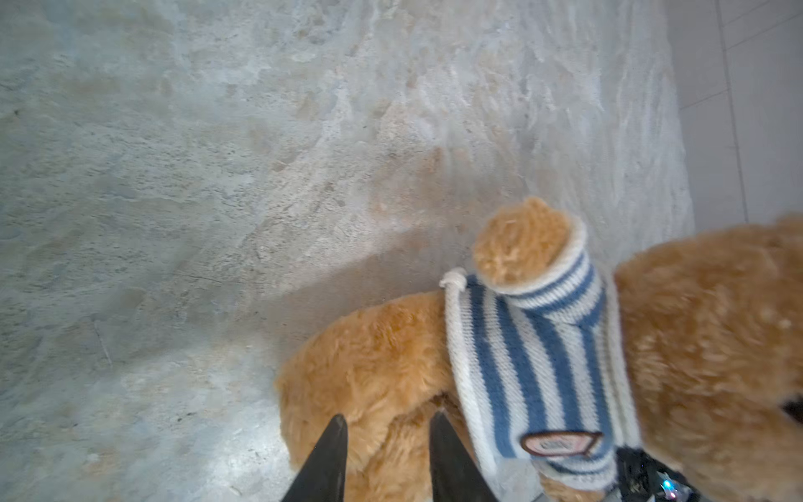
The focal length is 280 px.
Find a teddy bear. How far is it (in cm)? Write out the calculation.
Pixel: (567, 363)
Edges: (538, 198), (538, 472)
Size in pixels = 472 - 198 = 274 px
True size ~ 13.3 cm
Depth = focal length * true size / size in pixels = 280 * 13.3 / 274 = 13.6 cm
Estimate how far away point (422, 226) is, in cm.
23.5
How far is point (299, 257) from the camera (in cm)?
18.8
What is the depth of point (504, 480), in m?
0.263
